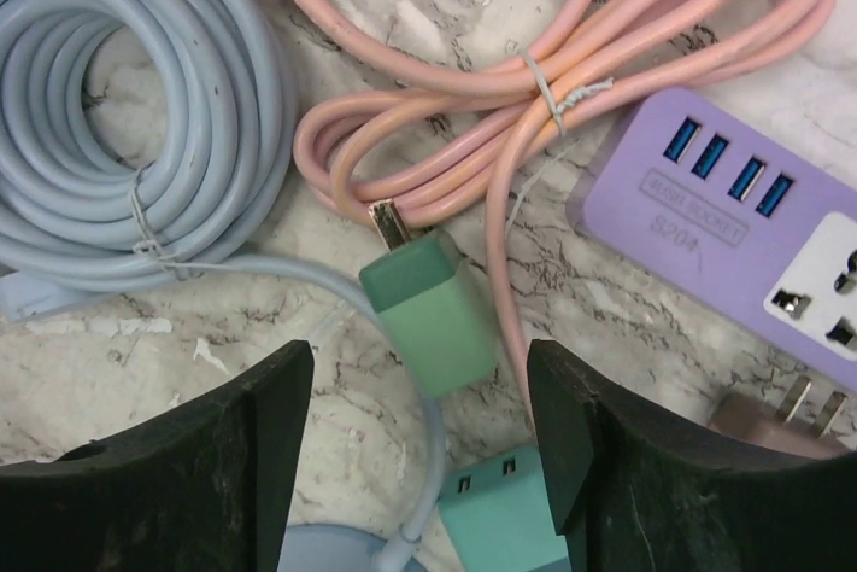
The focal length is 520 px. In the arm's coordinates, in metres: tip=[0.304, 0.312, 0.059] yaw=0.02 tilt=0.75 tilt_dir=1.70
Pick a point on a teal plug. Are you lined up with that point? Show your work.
Teal plug: at (492, 502)
Spot straight below the gripper: (423, 345)
Offset right in the picture ~ 0.021 m
Offset up in the picture ~ -0.058 m
Picture right, in the arm's axes = (cos(yaw), sin(yaw)) = (cos(0.02), sin(0.02)) = (1.000, 0.020)
Picture up, in the arm's axes = (-sin(yaw), cos(yaw)) = (-0.020, 1.000)
Move = offset right * picture right + offset up * picture up = 0.021 * (1.000, 0.020) + (-0.058) * (-0.020, 1.000) = (0.022, -0.058) m
Goal = tip + move = (0.304, 0.312) + (0.022, -0.058) = (0.326, 0.254) m
Distance to move = sqrt(0.022**2 + (-0.058)**2) = 0.062 m
Lined up (within 0.02 m)? 0.062 >= 0.02, so no
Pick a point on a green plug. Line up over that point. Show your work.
Green plug: at (435, 313)
Spot straight below the gripper: (423, 345)
Offset right in the picture ~ 0.003 m
Offset up in the picture ~ 0.010 m
Picture right, in the arm's axes = (cos(yaw), sin(yaw)) = (cos(0.02), sin(0.02)) = (1.000, 0.020)
Picture up, in the arm's axes = (-sin(yaw), cos(yaw)) = (-0.020, 1.000)
Move = offset right * picture right + offset up * picture up = 0.003 * (1.000, 0.020) + 0.010 * (-0.020, 1.000) = (0.003, 0.010) m
Goal = tip + move = (0.304, 0.312) + (0.003, 0.010) = (0.307, 0.322) m
Distance to move = sqrt(0.003**2 + 0.010**2) = 0.010 m
Lined up already (within 0.02 m)? 0.010 < 0.02, so yes
